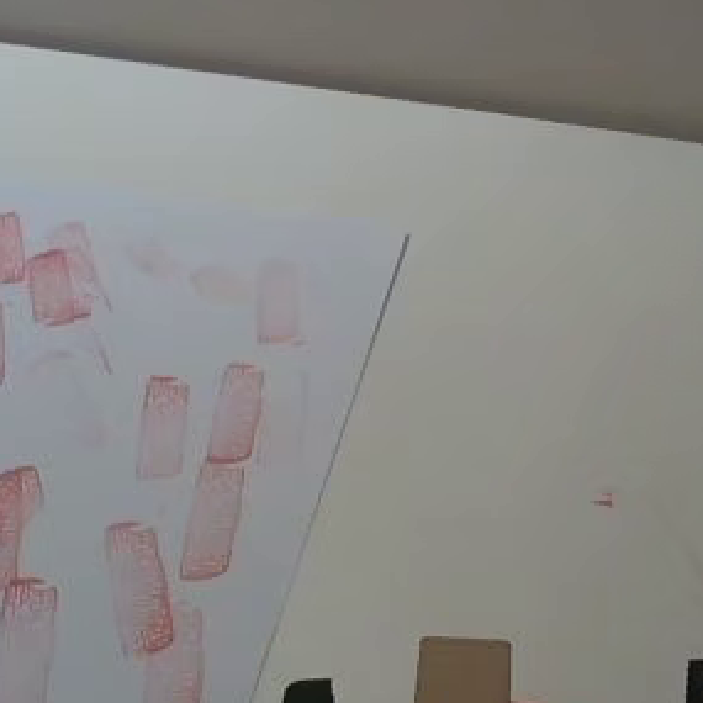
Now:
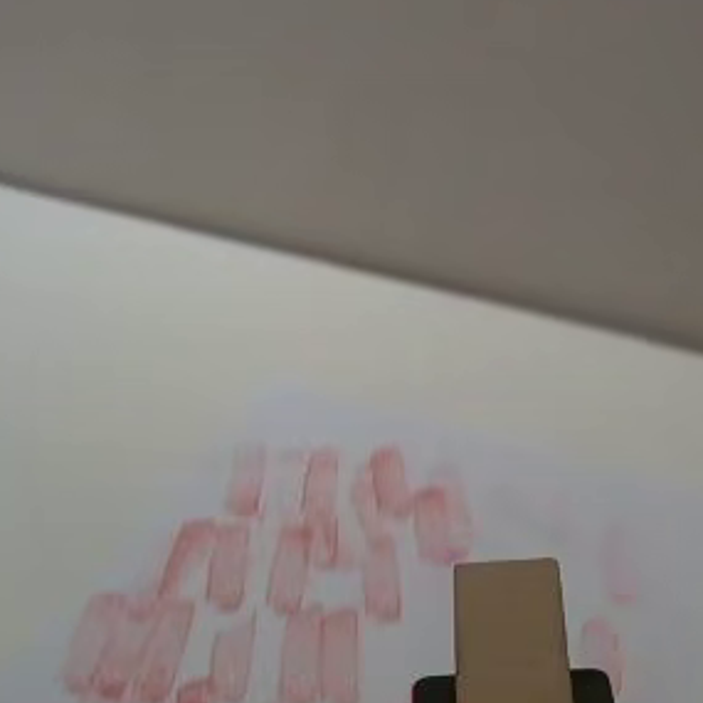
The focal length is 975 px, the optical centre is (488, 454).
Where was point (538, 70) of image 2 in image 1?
out of view
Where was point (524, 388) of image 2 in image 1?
[172, 145]
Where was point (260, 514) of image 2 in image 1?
out of view
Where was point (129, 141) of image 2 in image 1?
out of view
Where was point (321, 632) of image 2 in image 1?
out of view
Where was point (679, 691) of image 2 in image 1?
[329, 423]
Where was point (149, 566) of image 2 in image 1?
out of view
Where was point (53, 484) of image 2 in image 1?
out of view
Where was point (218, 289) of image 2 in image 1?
out of view
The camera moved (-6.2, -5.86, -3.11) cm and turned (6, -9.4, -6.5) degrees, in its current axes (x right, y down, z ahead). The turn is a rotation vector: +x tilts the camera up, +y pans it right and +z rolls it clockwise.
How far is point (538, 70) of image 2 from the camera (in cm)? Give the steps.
Same point in image 1: out of view, so can't triangulate
Estimated depth ≈ 40.3 cm
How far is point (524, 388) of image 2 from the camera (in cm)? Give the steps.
Same point in image 1: (172, 145)
Lens distortion: small
Without the rotation = (172, 145) rotated by (-6, 9.4, 6.5) degrees = (376, 240)
Shift in x = 376 - 524 = -148 px
Pixels from centre = 376 - 488 = -112 px
Depth = (focal length × move right - pixels from centre × move ahead) / shift = (975 × (-6.2) - (-112) × (-3.11)) / (-148) = (-6045 - 348.32) / (-148) = -6393.32 / (-148) = 43.2 cm
